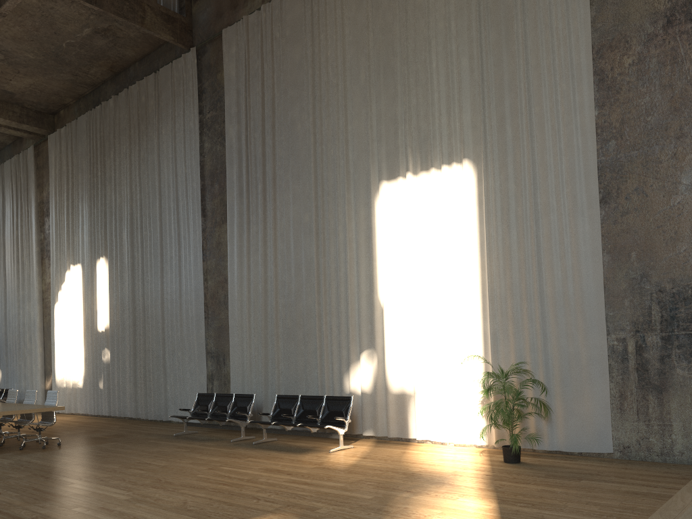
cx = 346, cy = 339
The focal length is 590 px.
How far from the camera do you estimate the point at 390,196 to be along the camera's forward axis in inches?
395

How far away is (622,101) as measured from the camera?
7.82m

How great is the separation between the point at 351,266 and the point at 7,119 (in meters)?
13.4

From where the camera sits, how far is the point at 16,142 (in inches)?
808

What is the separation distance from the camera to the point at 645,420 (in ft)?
25.1

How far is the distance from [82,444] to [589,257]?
9287 millimetres

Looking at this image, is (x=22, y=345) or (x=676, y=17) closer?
(x=676, y=17)

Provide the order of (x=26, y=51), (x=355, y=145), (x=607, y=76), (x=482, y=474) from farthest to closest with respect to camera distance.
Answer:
(x=26, y=51), (x=355, y=145), (x=607, y=76), (x=482, y=474)

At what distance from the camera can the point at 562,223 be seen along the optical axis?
26.7 feet

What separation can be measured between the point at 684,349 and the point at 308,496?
4.95 meters

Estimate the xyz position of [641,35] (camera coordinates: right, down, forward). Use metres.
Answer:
(3.82, -3.93, 7.67)

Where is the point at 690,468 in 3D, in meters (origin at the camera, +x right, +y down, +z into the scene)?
(4.12, 1.54, 7.08)

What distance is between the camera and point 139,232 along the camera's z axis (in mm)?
15074

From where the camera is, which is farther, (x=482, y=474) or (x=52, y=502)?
(x=482, y=474)

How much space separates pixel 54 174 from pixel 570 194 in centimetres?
1603

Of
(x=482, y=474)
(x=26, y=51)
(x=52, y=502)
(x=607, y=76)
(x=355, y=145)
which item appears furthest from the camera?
(x=26, y=51)

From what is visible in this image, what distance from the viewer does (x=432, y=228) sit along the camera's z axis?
9.49 metres

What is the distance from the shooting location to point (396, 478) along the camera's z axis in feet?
23.2

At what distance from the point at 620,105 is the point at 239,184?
7568 millimetres

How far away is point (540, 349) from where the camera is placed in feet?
27.3

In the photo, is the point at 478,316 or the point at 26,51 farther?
the point at 26,51

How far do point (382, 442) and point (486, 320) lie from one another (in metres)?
2.77

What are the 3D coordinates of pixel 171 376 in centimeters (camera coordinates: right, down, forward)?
(-420, 89, 1427)
